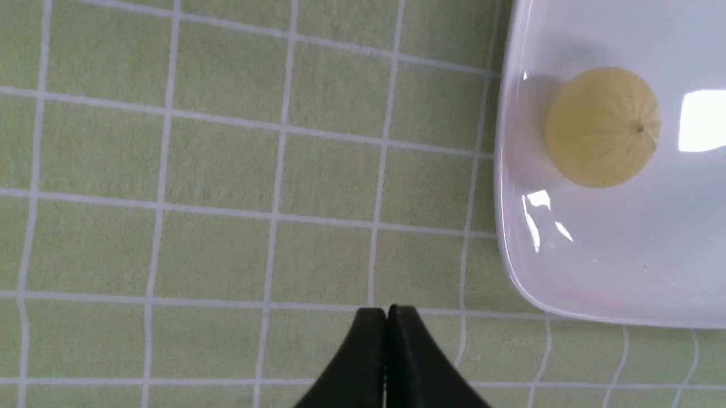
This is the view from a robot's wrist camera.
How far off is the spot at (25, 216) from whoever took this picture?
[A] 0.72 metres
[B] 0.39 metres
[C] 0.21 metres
[C]
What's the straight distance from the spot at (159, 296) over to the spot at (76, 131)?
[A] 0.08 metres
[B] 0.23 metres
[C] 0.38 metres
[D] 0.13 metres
[A]
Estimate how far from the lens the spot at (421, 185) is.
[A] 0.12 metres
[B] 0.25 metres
[B]
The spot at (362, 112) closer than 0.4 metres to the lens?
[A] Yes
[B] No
[A]
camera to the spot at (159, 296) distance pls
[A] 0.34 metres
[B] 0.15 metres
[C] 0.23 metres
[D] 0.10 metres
[C]
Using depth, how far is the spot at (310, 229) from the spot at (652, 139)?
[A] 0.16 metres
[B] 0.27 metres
[A]
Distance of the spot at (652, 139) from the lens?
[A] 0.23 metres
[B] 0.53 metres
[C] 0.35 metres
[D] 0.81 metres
[A]
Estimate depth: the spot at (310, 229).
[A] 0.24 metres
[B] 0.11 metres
[A]
